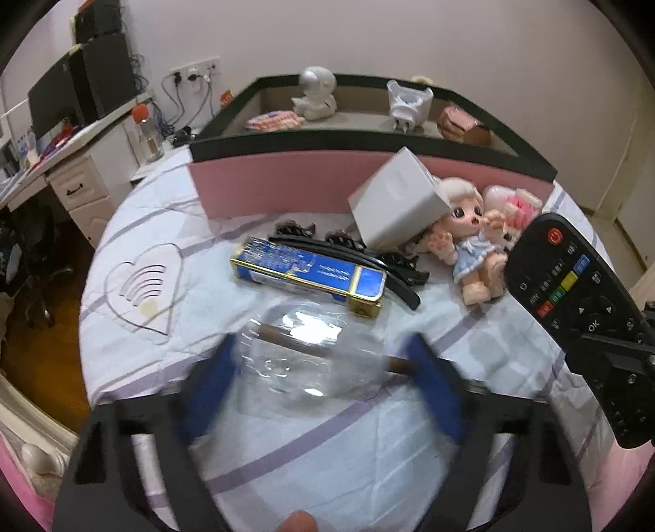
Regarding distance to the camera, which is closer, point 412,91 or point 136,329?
point 136,329

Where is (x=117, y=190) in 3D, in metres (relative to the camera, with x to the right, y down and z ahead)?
(-0.778, -0.298, 0.695)

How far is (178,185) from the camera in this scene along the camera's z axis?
194 mm

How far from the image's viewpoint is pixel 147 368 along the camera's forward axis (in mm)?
99

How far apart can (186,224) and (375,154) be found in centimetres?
13.6

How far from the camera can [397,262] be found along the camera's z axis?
13.4cm

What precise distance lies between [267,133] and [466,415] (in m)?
0.159

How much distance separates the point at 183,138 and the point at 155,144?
128 millimetres

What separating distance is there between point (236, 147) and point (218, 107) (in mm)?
1131

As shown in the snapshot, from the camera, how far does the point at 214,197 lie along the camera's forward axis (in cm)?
15.5

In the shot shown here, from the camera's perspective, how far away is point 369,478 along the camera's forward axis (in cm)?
7.3

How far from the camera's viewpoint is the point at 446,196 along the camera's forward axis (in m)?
0.118

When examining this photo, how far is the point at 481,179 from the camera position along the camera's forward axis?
0.142 metres

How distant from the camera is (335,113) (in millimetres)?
285

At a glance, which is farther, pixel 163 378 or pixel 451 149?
pixel 451 149

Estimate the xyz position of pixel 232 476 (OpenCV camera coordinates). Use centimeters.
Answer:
(-3.6, 8.5, 7.2)

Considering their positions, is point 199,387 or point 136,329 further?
point 136,329
